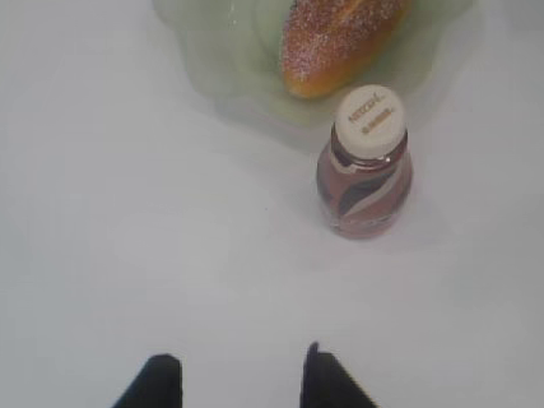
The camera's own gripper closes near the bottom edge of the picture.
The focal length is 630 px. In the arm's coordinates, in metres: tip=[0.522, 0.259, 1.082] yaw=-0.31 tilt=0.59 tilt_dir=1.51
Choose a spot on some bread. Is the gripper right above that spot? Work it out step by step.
Bread: pixel (350, 7)
Where the gripper would land: (308, 373)
Error right in the picture ≈ 0.033 m
Error up in the picture ≈ 0.233 m
Picture right, in the arm's axes = (cos(yaw), sin(yaw)) = (cos(-0.31), sin(-0.31)) = (0.952, -0.305)
Picture up, in the arm's axes = (-sin(yaw), cos(yaw)) = (0.305, 0.952)
Move = error right × picture right + error up × picture up = 0.033 × (0.952, -0.305) + 0.233 × (0.305, 0.952) = (0.102, 0.212) m
New position = tip + move = (0.522, 0.259) + (0.102, 0.212) = (0.624, 0.471) m
Distance to move = √(0.102² + 0.212²) = 0.235 m
Lined up (within 0.02 m)? 0.235 ≥ 0.02, so no
